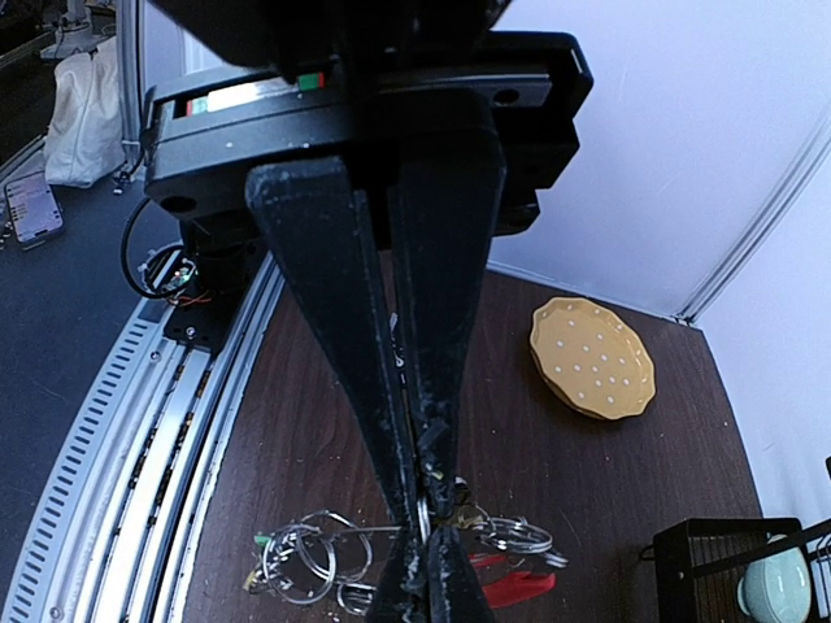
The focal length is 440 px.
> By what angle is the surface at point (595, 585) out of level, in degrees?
0
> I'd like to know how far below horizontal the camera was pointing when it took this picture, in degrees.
47
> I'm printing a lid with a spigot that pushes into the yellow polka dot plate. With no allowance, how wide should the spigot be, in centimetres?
17.8
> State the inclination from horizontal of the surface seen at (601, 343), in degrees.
2
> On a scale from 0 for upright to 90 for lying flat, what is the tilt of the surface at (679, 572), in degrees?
1
